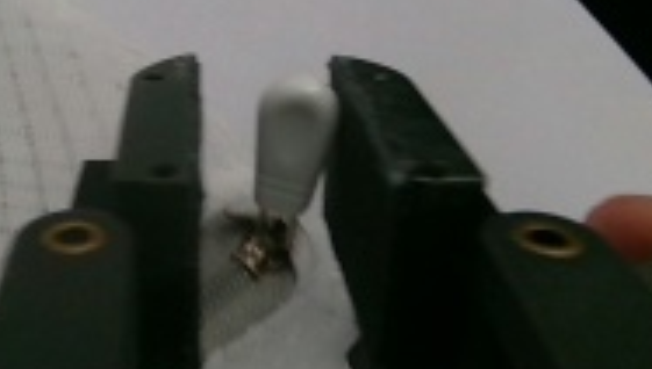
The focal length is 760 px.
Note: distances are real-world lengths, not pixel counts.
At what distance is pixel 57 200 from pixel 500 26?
0.216 m

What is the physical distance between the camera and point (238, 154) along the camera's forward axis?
0.204 meters

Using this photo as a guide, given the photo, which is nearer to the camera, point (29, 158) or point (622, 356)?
point (622, 356)

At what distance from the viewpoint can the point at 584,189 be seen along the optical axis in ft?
0.993

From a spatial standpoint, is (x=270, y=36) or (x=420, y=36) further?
(x=420, y=36)

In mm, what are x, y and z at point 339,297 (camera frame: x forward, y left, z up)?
(204, -3, -29)

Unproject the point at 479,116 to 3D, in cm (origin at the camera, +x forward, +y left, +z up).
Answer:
(28.4, -5.3, 2.5)

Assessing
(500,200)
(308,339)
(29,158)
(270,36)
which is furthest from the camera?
(500,200)

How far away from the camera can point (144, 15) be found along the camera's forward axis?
0.206 m

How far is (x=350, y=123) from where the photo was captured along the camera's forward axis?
0.323 ft

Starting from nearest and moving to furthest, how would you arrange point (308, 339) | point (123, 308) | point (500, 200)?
point (123, 308), point (308, 339), point (500, 200)

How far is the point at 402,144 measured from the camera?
8.9 centimetres

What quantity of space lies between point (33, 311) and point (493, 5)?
0.967 feet

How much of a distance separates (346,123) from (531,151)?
20.7cm

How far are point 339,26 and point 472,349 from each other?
18.7 cm

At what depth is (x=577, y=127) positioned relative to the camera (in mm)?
321

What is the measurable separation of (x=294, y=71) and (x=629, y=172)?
16.2 centimetres

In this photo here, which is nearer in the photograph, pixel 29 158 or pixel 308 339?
pixel 29 158

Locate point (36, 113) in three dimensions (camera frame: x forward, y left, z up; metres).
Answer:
(0.170, 0.068, 0.017)

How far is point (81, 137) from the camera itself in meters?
0.175

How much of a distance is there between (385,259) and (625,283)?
23 mm

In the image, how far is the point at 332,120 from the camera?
4.03 inches

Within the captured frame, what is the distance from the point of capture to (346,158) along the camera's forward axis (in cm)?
9.9
